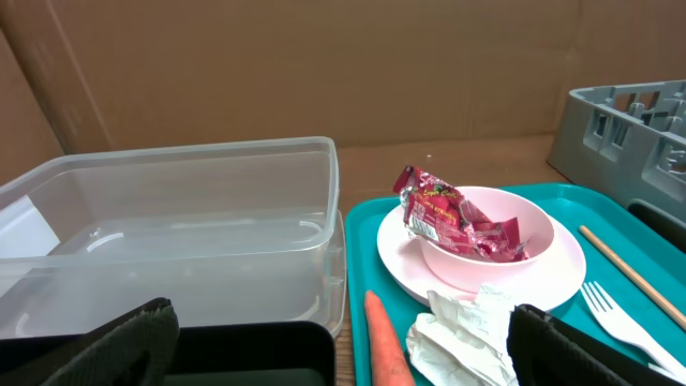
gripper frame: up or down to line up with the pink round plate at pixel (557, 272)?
In the tool frame, the vertical direction toward the pink round plate at pixel (557, 272) is down.
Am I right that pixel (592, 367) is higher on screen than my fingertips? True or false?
False.
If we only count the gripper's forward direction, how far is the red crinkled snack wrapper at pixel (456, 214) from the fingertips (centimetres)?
About 22 cm.
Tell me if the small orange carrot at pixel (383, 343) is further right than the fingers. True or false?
True.
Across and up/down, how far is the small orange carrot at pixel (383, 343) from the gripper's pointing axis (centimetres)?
Aligning the claw with the small orange carrot at pixel (383, 343) in the end effector's frame takes 3 cm to the right and 13 cm down.
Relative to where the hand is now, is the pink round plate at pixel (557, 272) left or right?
I'm going with right.
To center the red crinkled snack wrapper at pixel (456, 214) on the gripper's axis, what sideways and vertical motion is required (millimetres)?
The alignment correction needed for the red crinkled snack wrapper at pixel (456, 214) in the gripper's frame is 106 mm to the right and 90 mm down.
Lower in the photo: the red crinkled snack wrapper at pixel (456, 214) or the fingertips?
In the photo, the fingertips appear lower than the red crinkled snack wrapper at pixel (456, 214).
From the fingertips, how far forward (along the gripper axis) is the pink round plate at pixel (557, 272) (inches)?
7 in in the pointing direction.
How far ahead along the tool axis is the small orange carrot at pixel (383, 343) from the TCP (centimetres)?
It's 10 cm.
